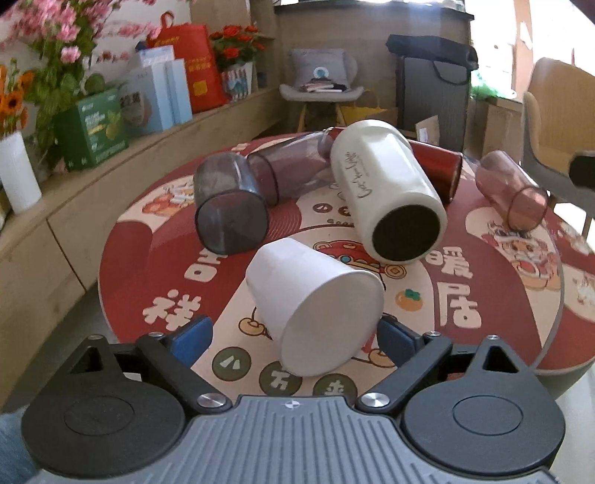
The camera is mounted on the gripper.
Measure the surface at (386, 161) to the surface at (150, 202), straight line. I need it in mm. Answer: Approx. 313 millimetres.
The round red table near (134, 261) is how far from the camera in mm? Answer: Approx. 247 millimetres.
Where along the depth axis is the surface at (508, 119), counting from the camera in mm? Answer: Approx. 1231 millimetres.
Locate the cream tumbler and estimate the distance from the camera (mm). Answer: (387, 190), 184 millimetres
Need to know how much deeper the surface at (445, 170) is than the white paper cup near (312, 305). I need it in mm. Answer: Approx. 149 millimetres.
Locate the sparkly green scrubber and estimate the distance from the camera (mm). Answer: Not visible.
What distance is the red bag from the camera at in mm? Answer: Approx. 890 millimetres.
